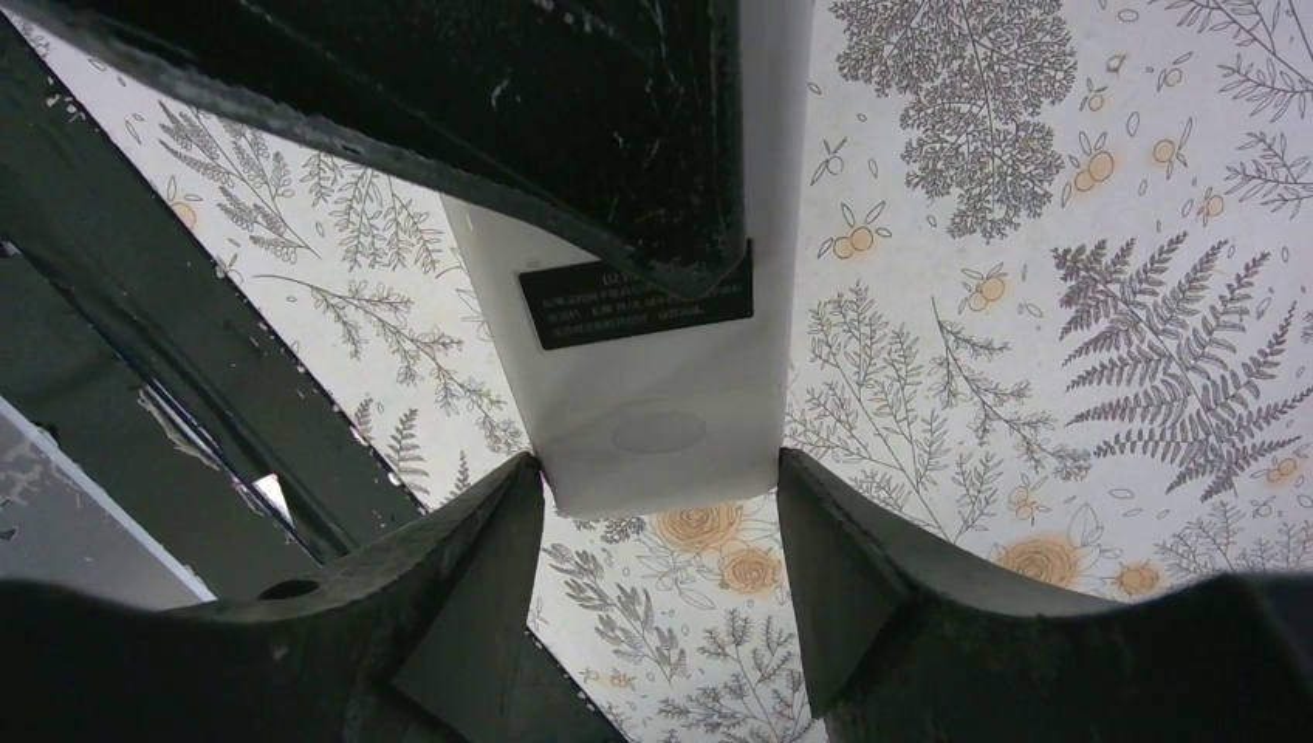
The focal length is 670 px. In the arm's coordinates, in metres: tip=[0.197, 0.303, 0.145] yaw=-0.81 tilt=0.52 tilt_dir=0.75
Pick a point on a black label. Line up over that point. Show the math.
Black label: at (595, 305)
Where the gripper would land: (659, 461)
Offset right in the image ≈ -0.010 m
Offset up in the image ≈ 0.042 m
Image right, in the arm's axes = (cos(yaw), sin(yaw)) = (cos(-0.81), sin(-0.81)) = (0.689, -0.724)
Image up, in the arm's axes = (-sin(yaw), cos(yaw)) = (0.724, 0.689)
Move = offset right × image right + offset up × image up = -0.010 × (0.689, -0.724) + 0.042 × (0.724, 0.689) = (0.024, 0.036) m
Goal = tip + move = (0.197, 0.303) + (0.024, 0.036) = (0.221, 0.339) m
Distance to move = √(0.024² + 0.036²) = 0.043 m
Lined up already (within 0.02 m)? 0.043 ≥ 0.02, so no
